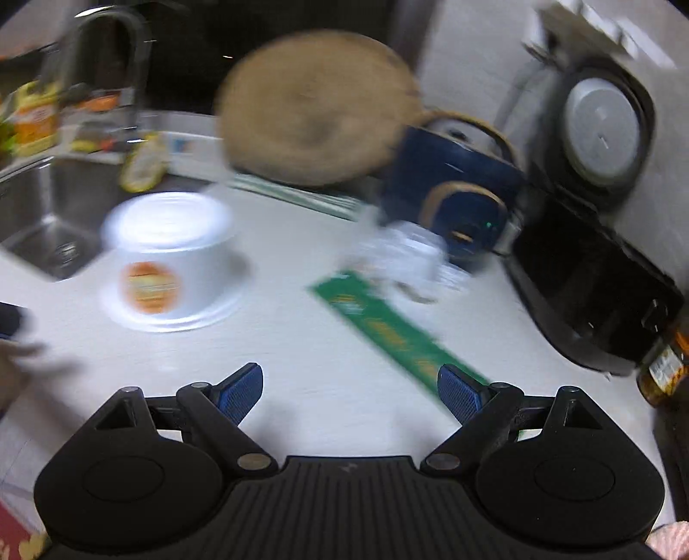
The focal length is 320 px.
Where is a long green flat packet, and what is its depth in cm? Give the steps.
Location: (396, 336)
Edges: (384, 353), (410, 322)
Apparent size = sqrt((410 - 384)**2 + (353 - 322)**2) = 40 px
True size ~ 3.8 cm
Depth = focal length * true size / apparent size = 320 * 3.8 / 40 = 30.4 cm
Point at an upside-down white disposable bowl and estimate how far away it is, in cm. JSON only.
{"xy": [172, 263], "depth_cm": 21.6}
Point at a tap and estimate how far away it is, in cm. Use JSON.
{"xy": [141, 68], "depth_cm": 42.5}
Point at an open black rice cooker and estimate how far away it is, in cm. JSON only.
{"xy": [603, 172], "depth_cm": 44.6}
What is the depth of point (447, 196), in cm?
37.8
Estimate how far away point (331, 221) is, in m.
0.506
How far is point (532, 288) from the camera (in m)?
0.417
